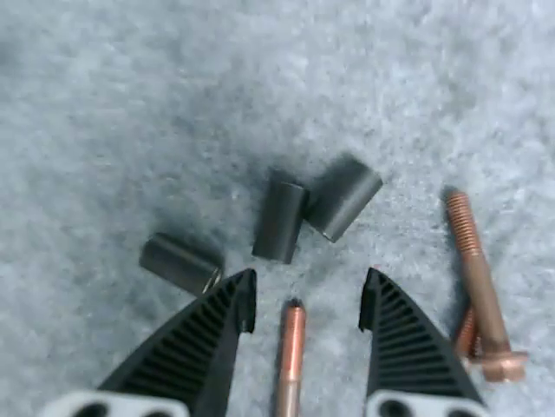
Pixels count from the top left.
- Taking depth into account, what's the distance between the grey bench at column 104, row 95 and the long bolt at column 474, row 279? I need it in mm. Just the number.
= 189
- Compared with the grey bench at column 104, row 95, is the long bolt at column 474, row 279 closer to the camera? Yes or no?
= yes
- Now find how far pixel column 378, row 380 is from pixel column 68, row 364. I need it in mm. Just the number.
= 159
